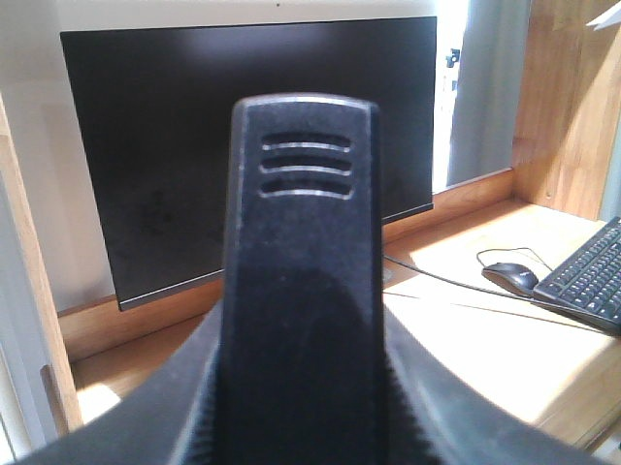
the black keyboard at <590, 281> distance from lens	77.2 cm
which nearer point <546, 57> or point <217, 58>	point <217, 58>
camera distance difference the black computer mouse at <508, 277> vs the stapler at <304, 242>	70.7 cm
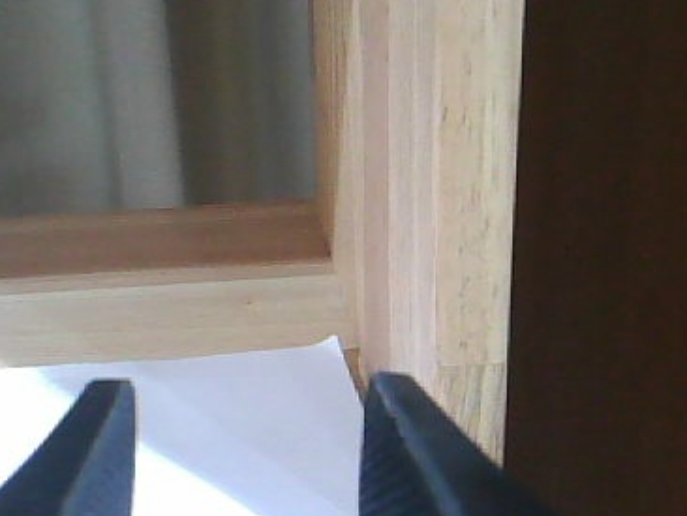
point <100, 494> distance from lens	9.6 cm
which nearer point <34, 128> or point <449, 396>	point <449, 396>
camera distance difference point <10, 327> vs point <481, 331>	14.2 cm
